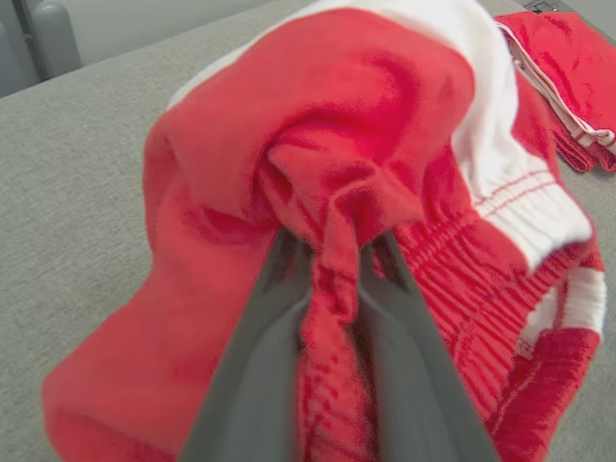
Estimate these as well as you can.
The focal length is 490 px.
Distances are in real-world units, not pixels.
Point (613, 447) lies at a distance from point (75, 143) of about 0.38 metres.
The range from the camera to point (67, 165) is 0.31 metres.
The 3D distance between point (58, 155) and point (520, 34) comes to 0.38 metres.
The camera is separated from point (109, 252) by 0.28 metres.
